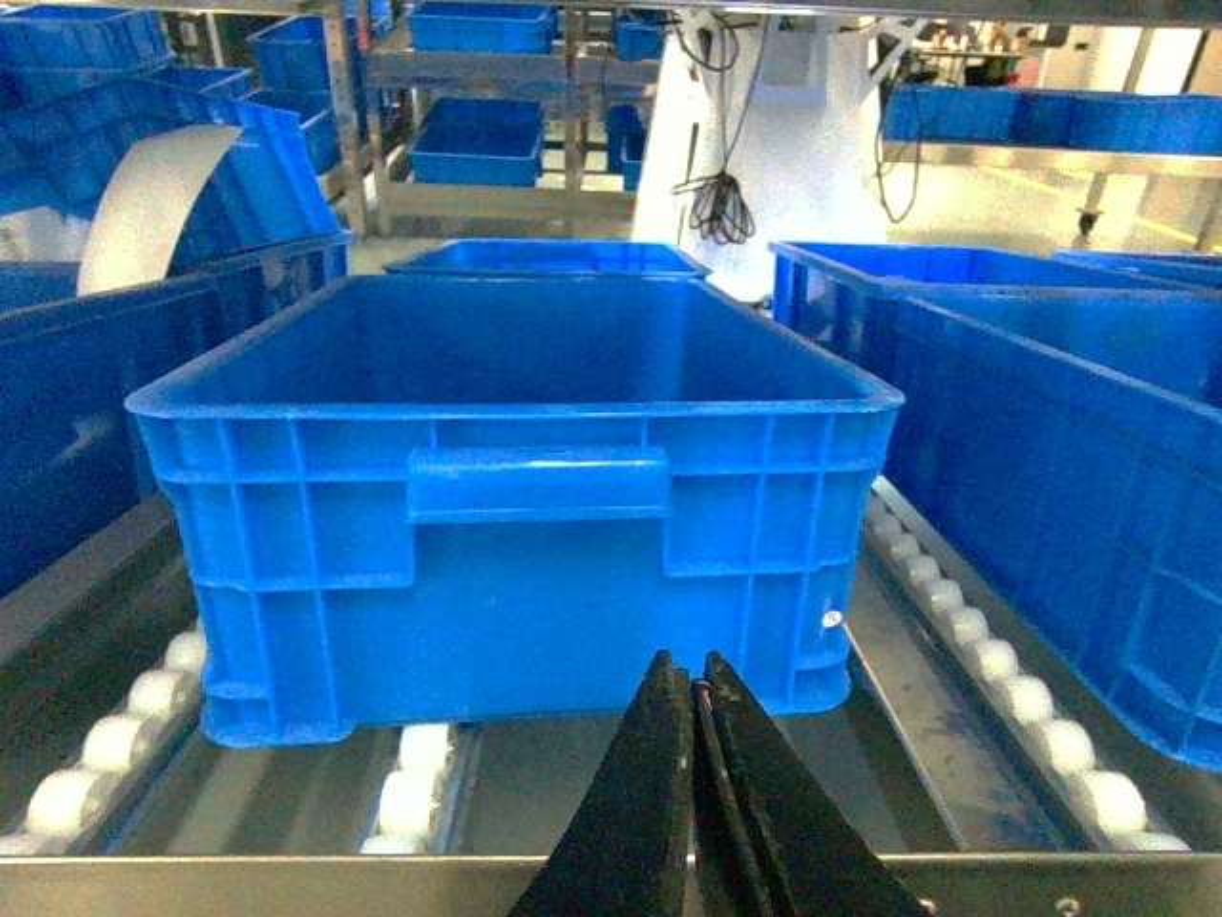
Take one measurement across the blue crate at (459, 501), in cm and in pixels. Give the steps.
Real size: about 29.0 cm
Opposite edges: (180, 520), (873, 475)
Size in pixels = sqrt((873 - 180)^2 + (520 - 475)^2) = 694 px
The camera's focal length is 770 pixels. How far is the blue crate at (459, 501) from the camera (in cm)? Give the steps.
Depth = focal length * real size / size in pixels = 770 * 29.0 / 694 = 32.2 cm
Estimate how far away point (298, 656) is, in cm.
33.5
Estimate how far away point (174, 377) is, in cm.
32.9
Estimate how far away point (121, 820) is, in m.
0.338
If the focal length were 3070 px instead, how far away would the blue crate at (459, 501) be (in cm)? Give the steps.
Depth = focal length * real size / size in pixels = 3070 * 29.0 / 694 = 128.3 cm
